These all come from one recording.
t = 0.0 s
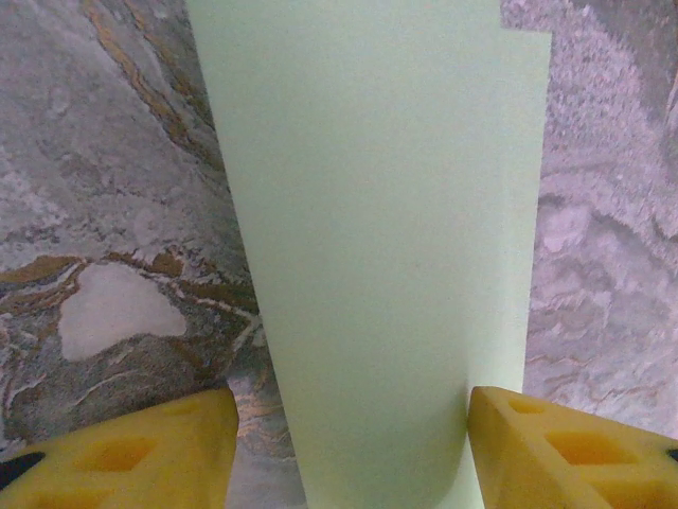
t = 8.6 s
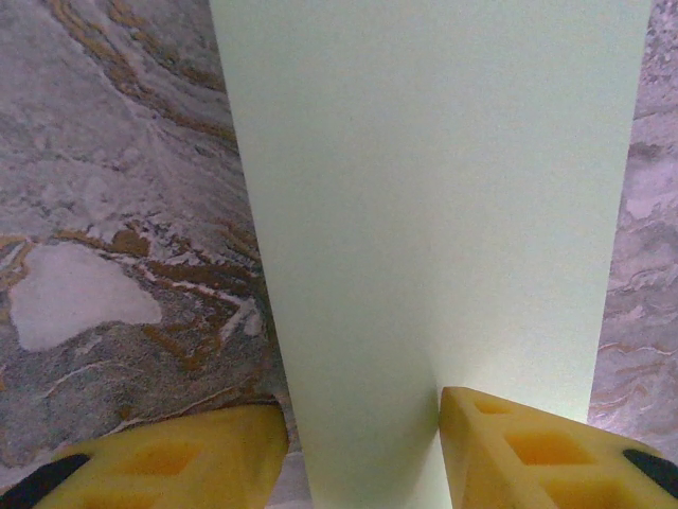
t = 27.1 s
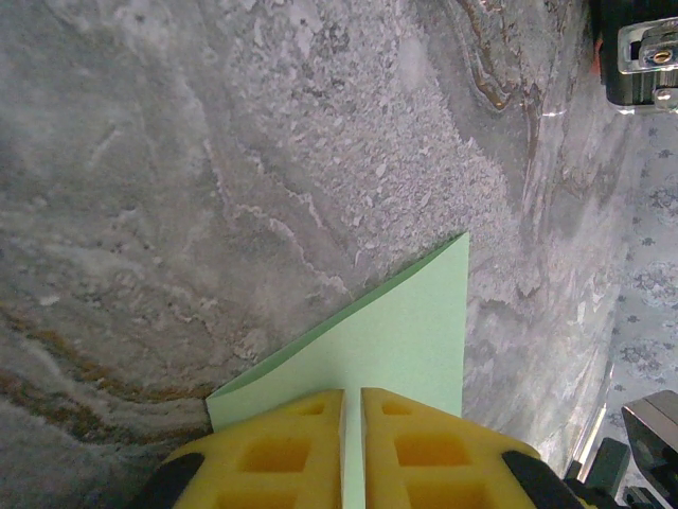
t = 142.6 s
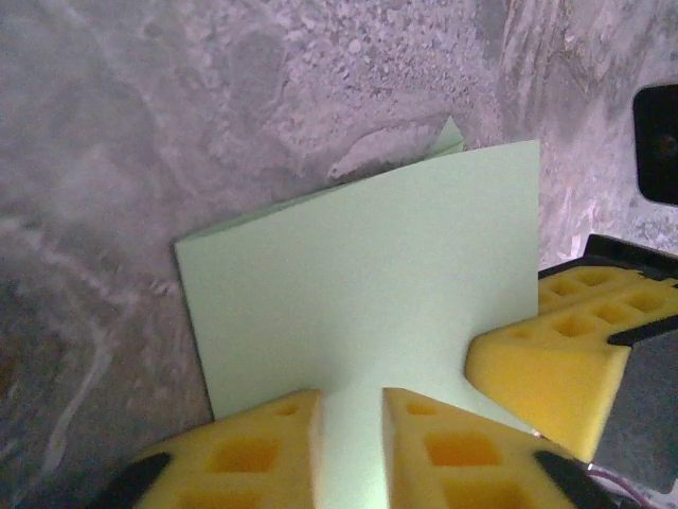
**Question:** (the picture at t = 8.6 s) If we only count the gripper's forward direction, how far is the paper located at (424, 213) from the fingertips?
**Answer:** 0.3 inches

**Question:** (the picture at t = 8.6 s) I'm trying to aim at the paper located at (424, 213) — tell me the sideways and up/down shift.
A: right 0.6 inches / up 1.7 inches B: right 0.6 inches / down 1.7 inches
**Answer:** A

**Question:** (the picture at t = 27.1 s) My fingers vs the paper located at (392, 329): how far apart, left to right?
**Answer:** Right 0.4 inches

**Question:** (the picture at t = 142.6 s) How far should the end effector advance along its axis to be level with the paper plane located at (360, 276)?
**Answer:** 0.5 inches

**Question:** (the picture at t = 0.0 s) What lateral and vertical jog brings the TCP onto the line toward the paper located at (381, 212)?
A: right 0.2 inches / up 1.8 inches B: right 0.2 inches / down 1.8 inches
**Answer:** A

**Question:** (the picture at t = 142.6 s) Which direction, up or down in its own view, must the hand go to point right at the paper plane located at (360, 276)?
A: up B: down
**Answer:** A

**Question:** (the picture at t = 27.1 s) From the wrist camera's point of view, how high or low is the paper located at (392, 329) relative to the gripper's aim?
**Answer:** Up 0.2 inches

